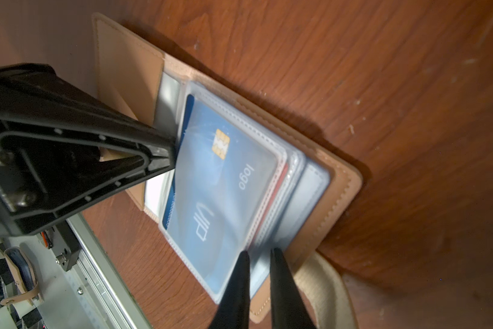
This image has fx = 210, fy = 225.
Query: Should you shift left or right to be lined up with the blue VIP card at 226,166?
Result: left
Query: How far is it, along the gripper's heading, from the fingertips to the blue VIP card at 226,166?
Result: 22 millimeters
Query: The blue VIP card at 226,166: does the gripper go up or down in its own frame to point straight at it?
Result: up
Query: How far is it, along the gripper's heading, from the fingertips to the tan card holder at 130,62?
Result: 66 millimeters
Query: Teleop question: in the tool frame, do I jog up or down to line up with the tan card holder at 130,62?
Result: up
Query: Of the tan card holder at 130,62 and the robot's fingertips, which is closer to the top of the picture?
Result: the tan card holder at 130,62
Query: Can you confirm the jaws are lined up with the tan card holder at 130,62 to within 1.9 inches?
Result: no
